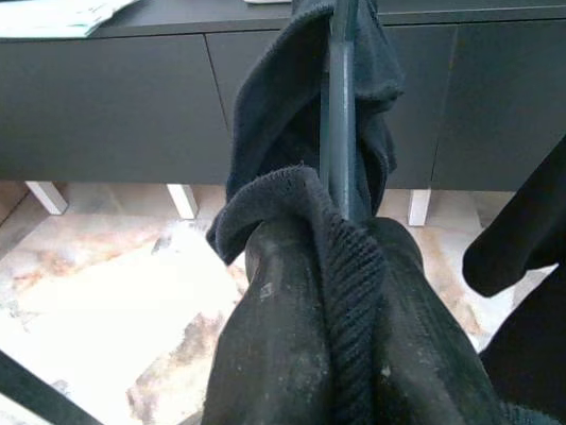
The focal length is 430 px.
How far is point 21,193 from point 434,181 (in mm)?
1120

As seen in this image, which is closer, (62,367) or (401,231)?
(401,231)

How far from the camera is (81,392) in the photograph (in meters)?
0.827

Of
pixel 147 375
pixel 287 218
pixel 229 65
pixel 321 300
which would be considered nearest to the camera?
pixel 321 300

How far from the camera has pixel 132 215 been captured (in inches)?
45.19

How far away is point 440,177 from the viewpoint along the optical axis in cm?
76.6

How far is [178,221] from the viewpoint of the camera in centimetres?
110.9

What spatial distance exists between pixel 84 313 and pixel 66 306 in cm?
5.5

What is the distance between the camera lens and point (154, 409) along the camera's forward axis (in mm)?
787

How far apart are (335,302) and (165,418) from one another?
0.826 meters

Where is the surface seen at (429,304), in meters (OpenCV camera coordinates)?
(0.022, 0.014, 0.063)

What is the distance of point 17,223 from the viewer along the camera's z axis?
46.77 inches

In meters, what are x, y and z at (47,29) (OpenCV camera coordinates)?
(-0.358, -0.279, 0.670)

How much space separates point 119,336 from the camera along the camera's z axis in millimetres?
905

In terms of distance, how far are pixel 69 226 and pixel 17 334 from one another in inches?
12.08

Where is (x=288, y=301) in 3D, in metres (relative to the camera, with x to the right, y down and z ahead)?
(0.001, 0.012, 0.061)

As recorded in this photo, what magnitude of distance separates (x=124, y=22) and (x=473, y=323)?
80.8 centimetres

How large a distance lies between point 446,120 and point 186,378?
2.139 feet

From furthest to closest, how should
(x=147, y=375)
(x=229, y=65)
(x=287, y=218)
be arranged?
1. (x=147, y=375)
2. (x=229, y=65)
3. (x=287, y=218)

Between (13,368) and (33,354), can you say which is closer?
(13,368)

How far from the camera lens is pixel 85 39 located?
0.687 metres

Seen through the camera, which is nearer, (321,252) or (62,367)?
(321,252)

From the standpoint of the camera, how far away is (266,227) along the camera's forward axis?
0.083 meters
